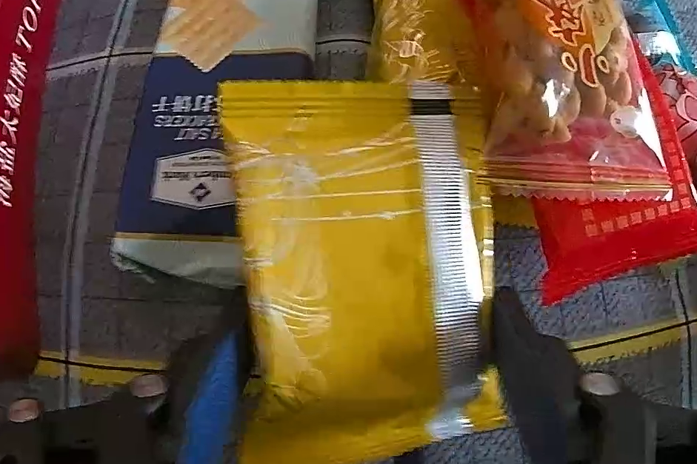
**Question:** What distance is the yellow packet at (362, 204) from the camera at (centimetres)?
**Answer:** 10.4

**Question:** Width of the yellow packet at (362, 204) please. (Unit: centimetres)
**Answer:** 5.7

